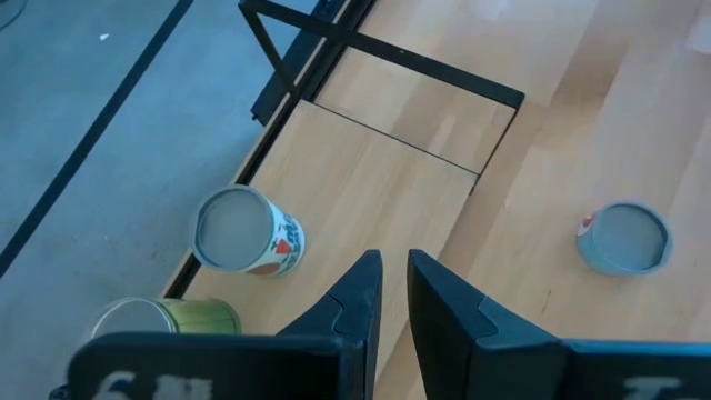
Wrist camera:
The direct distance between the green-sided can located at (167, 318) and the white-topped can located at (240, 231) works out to 7.5 centimetres.
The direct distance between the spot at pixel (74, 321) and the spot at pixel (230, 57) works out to 115.6 centimetres.
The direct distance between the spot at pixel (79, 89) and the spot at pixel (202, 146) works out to 70.1 centimetres.
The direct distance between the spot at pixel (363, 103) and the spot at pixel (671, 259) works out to 34.4 centimetres.
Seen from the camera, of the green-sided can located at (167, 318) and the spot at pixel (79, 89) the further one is the spot at pixel (79, 89).
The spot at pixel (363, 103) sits 42.0 centimetres from the camera.
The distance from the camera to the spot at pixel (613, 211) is 32.5 centimetres.
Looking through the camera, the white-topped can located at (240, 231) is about 26.7 centimetres away.
